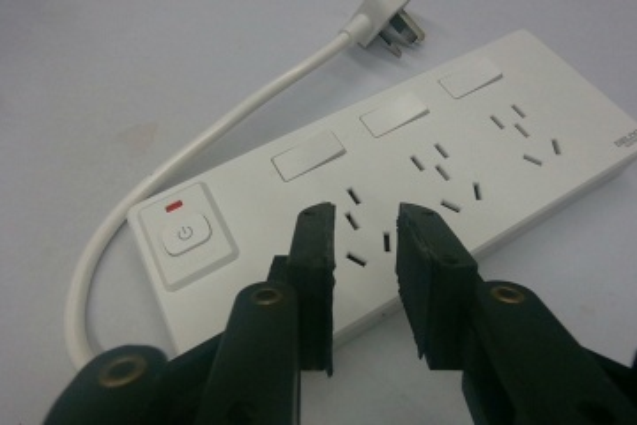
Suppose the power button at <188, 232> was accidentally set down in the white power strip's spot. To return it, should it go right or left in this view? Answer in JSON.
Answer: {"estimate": "left"}
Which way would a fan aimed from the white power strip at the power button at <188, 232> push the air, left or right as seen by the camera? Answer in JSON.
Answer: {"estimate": "left"}
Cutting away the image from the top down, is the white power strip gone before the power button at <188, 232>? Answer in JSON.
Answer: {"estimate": "yes"}
